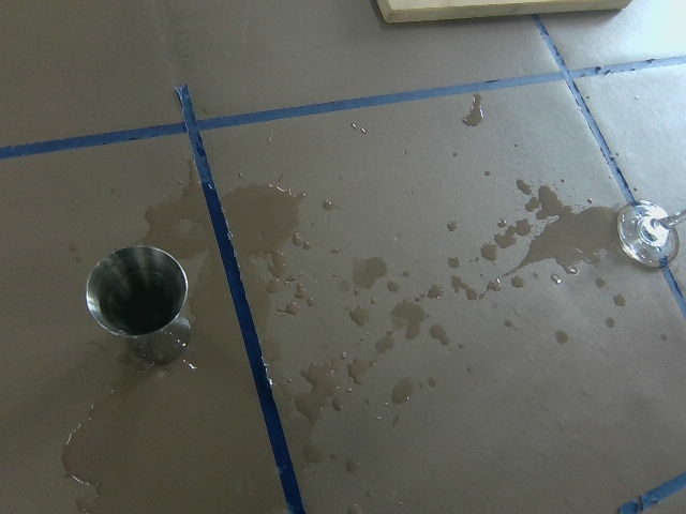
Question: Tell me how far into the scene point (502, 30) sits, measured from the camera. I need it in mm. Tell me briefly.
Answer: 542 millimetres from the camera.

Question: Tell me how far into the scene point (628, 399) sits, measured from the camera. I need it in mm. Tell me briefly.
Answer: 426 millimetres from the camera.

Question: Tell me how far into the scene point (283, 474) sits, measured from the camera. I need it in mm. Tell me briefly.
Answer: 344 millimetres from the camera.

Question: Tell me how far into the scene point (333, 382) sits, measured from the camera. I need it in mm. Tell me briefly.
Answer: 373 millimetres from the camera.

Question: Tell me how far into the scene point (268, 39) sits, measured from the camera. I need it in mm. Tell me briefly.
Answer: 464 millimetres from the camera.

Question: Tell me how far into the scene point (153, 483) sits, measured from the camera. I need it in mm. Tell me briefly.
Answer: 324 millimetres from the camera.

